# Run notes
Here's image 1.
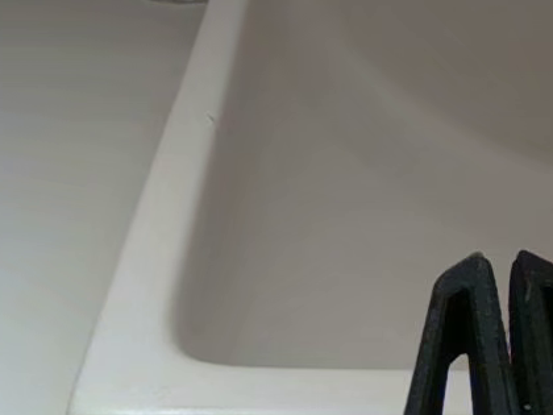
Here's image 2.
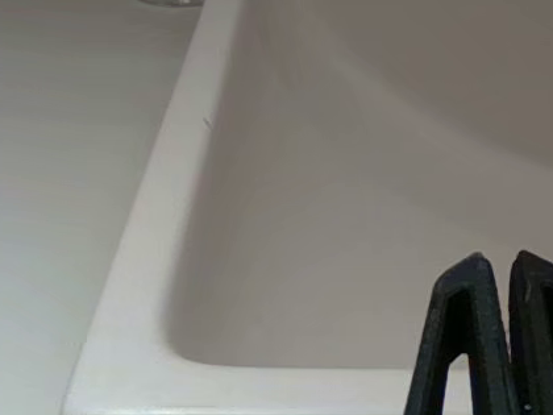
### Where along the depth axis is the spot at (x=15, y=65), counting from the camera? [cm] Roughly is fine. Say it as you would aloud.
Forty-three centimetres

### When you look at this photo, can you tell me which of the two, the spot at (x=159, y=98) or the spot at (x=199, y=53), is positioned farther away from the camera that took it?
The spot at (x=159, y=98)

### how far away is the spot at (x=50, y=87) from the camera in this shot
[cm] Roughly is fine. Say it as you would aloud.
Forty-two centimetres

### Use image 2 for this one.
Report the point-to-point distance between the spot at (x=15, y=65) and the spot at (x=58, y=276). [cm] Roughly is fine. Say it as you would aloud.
Sixteen centimetres

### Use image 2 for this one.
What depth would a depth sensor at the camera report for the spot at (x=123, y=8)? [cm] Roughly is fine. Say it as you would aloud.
Forty-nine centimetres

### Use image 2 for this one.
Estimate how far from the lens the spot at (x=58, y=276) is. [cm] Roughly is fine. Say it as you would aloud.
Thirty centimetres

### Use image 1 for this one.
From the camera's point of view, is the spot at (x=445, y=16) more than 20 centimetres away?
Yes

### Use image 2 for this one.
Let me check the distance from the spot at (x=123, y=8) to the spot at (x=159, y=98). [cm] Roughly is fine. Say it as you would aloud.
Ten centimetres

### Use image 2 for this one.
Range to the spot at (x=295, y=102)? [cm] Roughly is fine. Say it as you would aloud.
Thirty-nine centimetres

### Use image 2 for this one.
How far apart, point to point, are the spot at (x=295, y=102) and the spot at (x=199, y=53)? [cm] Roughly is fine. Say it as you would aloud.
Nine centimetres

